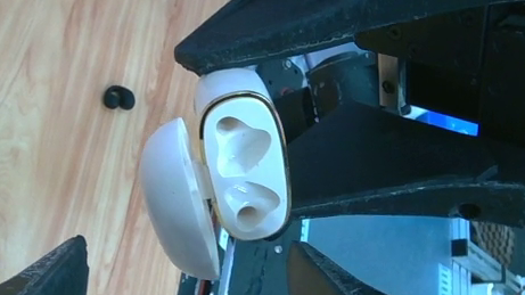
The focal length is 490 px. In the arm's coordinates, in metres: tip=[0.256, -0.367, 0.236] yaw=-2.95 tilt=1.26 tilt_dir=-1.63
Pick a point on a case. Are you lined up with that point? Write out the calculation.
Case: at (246, 169)
Where the gripper would land if it went straight down: (186, 249)
Offset right in the picture: about -0.004 m
Offset up in the picture: about 0.016 m
Picture right, in the arm's axes = (cos(yaw), sin(yaw)) = (cos(-2.95), sin(-2.95)) = (-0.982, -0.190)
Picture up, in the arm's axes = (-sin(yaw), cos(yaw)) = (0.190, -0.982)
Move = offset right * picture right + offset up * picture up = -0.004 * (-0.982, -0.190) + 0.016 * (0.190, -0.982) = (0.007, -0.015) m
Goal = tip + move = (0.256, -0.367) + (0.007, -0.015) = (0.263, -0.382) m
Length of the move = sqrt(0.007^2 + (-0.015)^2) = 0.017 m
Lined up (within 0.02 m)? 0.017 < 0.02, so yes
